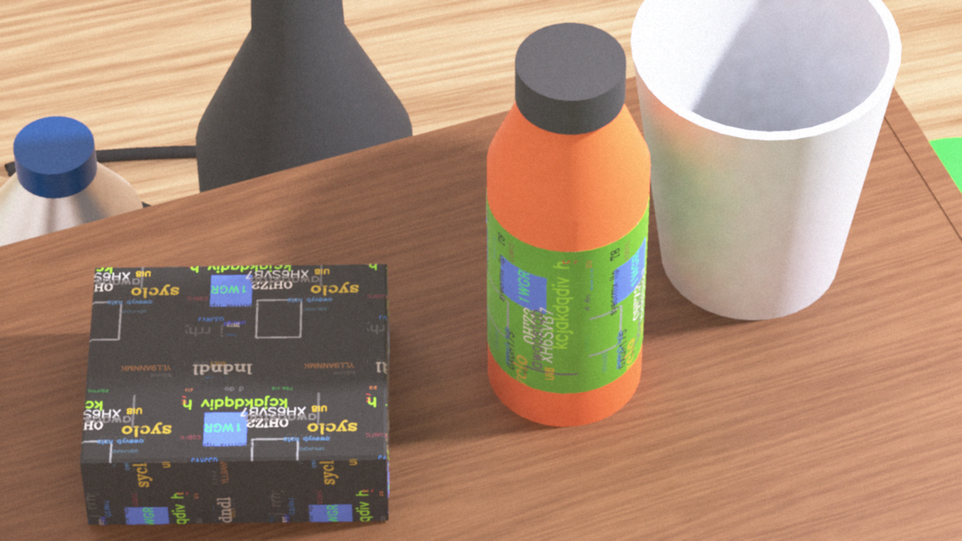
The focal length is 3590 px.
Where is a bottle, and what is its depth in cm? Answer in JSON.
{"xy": [567, 232], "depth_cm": 98.3}
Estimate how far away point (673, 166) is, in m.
1.028
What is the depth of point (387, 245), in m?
1.093
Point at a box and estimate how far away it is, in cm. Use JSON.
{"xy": [237, 395], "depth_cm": 101.4}
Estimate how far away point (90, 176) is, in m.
1.328
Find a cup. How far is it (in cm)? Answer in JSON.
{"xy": [753, 188], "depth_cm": 101.7}
